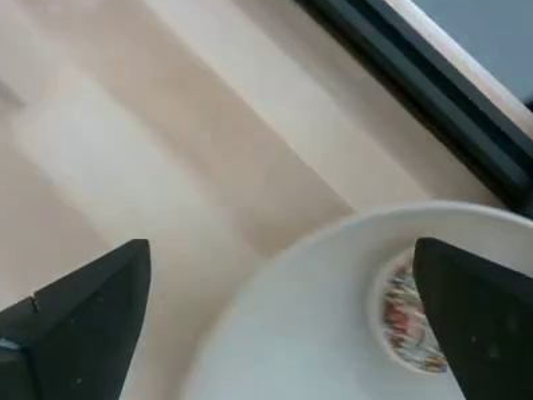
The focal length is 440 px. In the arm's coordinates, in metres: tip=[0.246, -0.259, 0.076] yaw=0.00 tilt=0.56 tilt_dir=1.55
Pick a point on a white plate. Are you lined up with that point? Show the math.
White plate: pixel (294, 372)
Where the gripper would land: (279, 267)
Offset right in the picture ~ 0.007 m
Offset up in the picture ~ -0.041 m
Picture right, in the arm's axes = (cos(yaw), sin(yaw)) = (cos(0.00), sin(0.00)) = (1.000, 0.000)
Picture up, in the arm's axes = (-sin(yaw), cos(yaw)) = (0.000, 1.000)
Move = offset right * picture right + offset up * picture up = 0.007 * (1.000, 0.000) + (-0.041) * (0.000, 1.000) = (0.007, -0.041) m
Target = tip + move = (0.246, -0.259) + (0.007, -0.041) = (0.253, -0.300) m
Distance to move = sqrt(0.007**2 + (-0.041)**2) = 0.042 m
Lined up (within 0.02 m)? 0.042 >= 0.02, so no
